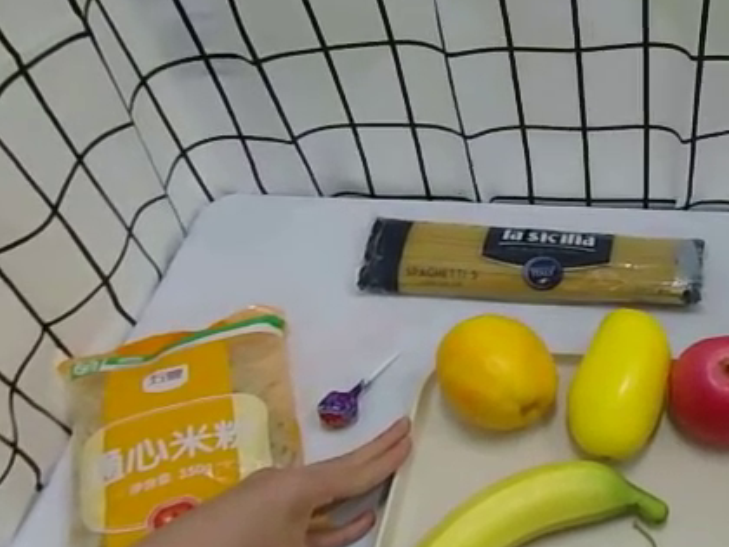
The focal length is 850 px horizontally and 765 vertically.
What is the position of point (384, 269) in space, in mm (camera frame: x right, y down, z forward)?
(16, -3, 683)

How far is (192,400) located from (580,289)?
0.280 m

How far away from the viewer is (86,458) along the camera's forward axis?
0.607 meters

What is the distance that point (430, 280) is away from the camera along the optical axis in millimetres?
677

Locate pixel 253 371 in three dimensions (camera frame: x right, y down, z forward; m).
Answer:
(-0.077, 0.079, 0.675)

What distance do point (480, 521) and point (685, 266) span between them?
10.63 inches

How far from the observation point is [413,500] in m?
0.566

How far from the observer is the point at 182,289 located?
0.744 meters

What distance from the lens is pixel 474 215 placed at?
708 millimetres

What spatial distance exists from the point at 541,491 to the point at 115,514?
9.93 inches

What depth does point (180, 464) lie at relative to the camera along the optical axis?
578 mm

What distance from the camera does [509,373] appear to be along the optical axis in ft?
1.781

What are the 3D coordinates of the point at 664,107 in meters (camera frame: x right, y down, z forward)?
(0.233, -0.148, 0.638)

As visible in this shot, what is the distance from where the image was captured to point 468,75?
0.665 m

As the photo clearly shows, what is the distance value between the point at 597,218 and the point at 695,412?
0.227 m

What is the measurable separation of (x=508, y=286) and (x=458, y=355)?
4.67 inches

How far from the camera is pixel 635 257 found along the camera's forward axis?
63.5 centimetres

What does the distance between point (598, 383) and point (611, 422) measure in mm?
31
